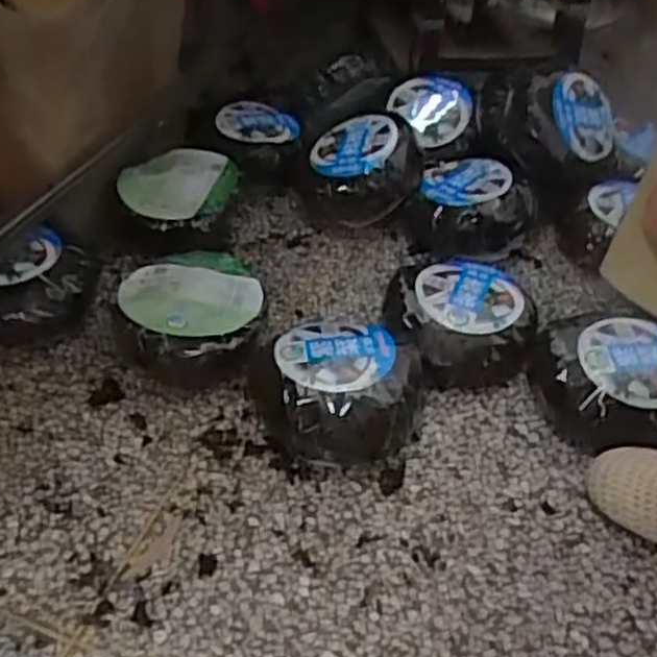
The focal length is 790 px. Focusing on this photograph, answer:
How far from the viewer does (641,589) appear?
0.70m

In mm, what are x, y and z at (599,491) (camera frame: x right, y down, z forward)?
(256, 154, 745)

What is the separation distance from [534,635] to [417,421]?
0.787 ft

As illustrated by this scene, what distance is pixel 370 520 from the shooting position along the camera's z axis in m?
0.73

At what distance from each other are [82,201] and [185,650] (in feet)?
1.67

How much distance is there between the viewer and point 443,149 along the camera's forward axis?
1084 millimetres

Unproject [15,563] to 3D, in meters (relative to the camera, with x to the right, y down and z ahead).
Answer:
(-0.272, 0.204, 0.689)

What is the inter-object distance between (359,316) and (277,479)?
0.24m

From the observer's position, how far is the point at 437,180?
1.02 m

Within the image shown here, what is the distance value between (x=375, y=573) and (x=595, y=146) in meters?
0.64

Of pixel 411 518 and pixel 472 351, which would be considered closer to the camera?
pixel 411 518

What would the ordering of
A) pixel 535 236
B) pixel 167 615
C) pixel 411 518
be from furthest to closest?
pixel 535 236
pixel 411 518
pixel 167 615

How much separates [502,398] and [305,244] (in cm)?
32.8

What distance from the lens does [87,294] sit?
2.975 ft

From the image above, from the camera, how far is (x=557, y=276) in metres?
1.01

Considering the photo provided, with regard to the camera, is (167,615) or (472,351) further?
(472,351)

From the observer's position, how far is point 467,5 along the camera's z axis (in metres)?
1.33

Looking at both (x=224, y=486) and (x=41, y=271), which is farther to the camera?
(x=41, y=271)

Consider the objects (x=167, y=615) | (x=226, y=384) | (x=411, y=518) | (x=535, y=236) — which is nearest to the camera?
(x=167, y=615)

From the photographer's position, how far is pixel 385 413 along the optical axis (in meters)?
0.75

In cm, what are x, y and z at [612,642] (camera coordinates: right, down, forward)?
(23.9, 26.4, 66.2)

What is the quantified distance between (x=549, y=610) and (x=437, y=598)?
0.317 feet

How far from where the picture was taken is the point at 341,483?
0.77 metres
